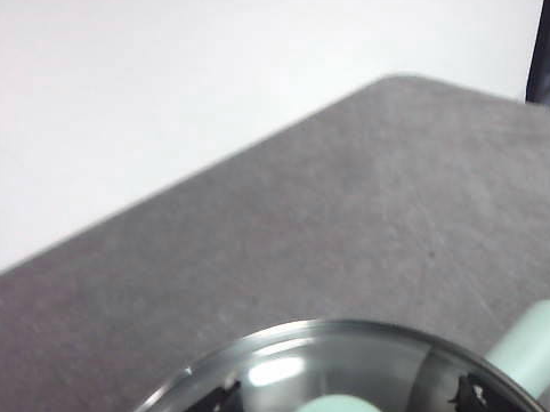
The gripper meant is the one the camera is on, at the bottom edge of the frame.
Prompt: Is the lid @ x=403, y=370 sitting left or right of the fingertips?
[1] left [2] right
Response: 2

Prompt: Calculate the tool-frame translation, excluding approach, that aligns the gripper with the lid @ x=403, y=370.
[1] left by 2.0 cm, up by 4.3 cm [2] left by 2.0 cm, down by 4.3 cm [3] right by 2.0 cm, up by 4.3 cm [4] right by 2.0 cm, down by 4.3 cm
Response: 4

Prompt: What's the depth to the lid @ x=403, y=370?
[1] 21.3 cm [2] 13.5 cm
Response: 1

